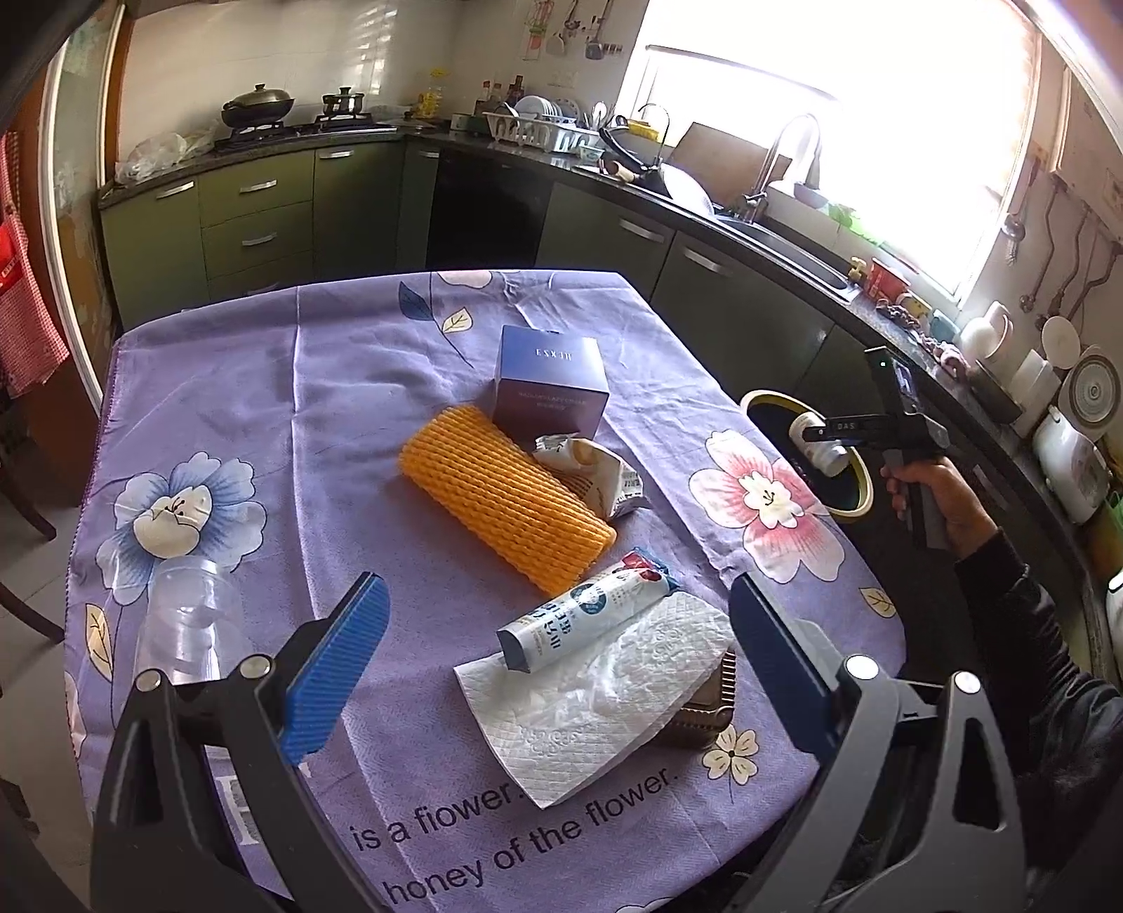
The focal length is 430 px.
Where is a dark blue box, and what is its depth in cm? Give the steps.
Pixel: (552, 387)
Edge pixels: (494, 383), (608, 398)
Apparent size = sqrt((608 - 494)^2 + (398 - 383)^2) = 115 px
Real size ≈ 7.9 cm
Depth = focal length * real size / apparent size = 430 * 7.9 / 115 = 29.5 cm
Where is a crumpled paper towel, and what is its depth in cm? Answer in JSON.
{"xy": [597, 696], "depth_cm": 18.0}
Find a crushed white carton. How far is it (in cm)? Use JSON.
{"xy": [597, 478], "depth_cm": 26.8}
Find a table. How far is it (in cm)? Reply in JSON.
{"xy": [337, 394], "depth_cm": 30.8}
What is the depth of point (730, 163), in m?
1.076
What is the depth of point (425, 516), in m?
0.256
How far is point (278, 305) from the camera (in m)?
0.353
